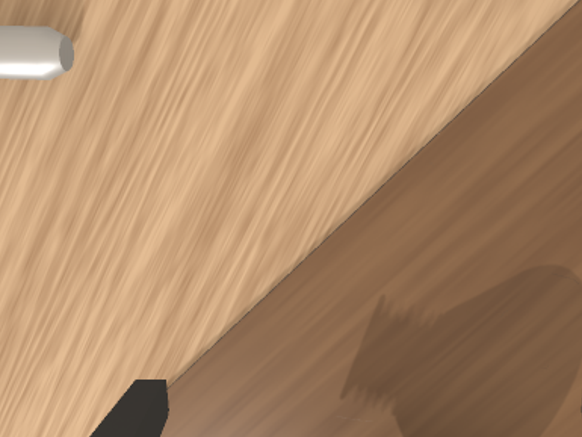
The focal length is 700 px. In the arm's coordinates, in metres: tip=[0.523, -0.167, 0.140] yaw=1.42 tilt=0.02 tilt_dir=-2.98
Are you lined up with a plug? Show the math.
Plug: at (9, 52)
Where the gripper would land: (375, 203)
Offset right in the image ≈ -0.134 m
Offset up in the image ≈ 0.065 m
Image right, in the arm's axes = (cos(yaw), sin(yaw)) = (cos(1.42), sin(1.42)) = (0.150, 0.989)
Image up, in the arm's axes = (-sin(yaw), cos(yaw)) = (-0.989, 0.150)
Move = offset right × image right + offset up × image up = -0.134 × (0.150, 0.989) + 0.065 × (-0.989, 0.150) = (-0.084, -0.123) m
New position = tip + move = (0.523, -0.167) + (-0.084, -0.123) = (0.439, -0.290) m
Distance to move = √((-0.084)² + (-0.123)²) = 0.149 m
Lined up (within 0.02 m)? 0.149 ≥ 0.02, so no
